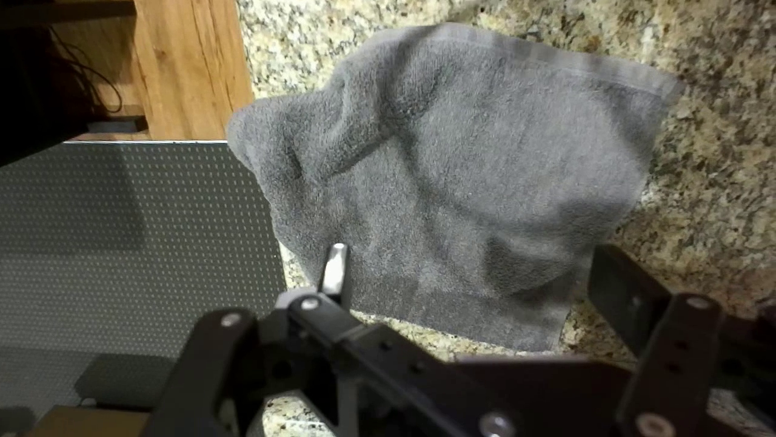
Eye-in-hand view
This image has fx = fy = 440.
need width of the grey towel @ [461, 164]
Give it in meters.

roughly 0.362 m

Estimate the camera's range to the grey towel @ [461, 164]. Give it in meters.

It's about 0.374 m away.

